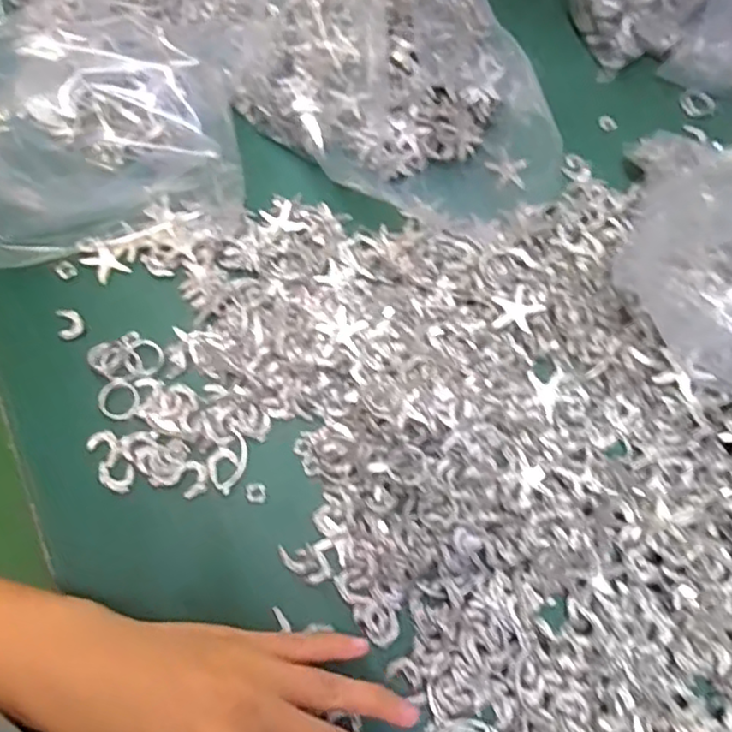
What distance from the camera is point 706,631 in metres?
0.322

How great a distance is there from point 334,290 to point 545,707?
0.240m

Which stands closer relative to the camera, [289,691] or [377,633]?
[289,691]

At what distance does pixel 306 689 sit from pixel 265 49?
14.64 inches

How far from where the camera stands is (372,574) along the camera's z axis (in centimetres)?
34.3

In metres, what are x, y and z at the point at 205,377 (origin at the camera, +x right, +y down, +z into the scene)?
(-0.091, 0.007, 0.375)

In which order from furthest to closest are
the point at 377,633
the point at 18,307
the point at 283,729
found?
the point at 18,307 → the point at 377,633 → the point at 283,729

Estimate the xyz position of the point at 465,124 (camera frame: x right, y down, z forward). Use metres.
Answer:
(0.062, -0.153, 0.430)

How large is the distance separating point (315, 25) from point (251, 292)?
179 mm

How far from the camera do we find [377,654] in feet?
1.085

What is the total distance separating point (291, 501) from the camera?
0.355 meters

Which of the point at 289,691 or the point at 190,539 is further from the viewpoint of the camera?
the point at 190,539

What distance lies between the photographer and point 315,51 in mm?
408

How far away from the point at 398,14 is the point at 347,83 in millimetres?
50

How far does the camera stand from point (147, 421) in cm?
36.3

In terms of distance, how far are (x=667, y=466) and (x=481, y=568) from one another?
0.384 ft

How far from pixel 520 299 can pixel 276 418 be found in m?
0.155

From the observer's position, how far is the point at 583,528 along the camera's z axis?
35.2cm

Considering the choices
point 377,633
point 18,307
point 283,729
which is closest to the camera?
point 283,729

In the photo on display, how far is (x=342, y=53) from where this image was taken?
1.334 feet

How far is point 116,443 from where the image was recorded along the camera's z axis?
357 millimetres

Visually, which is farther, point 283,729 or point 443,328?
point 443,328

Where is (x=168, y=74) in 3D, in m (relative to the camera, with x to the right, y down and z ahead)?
(-0.094, -0.137, 0.312)
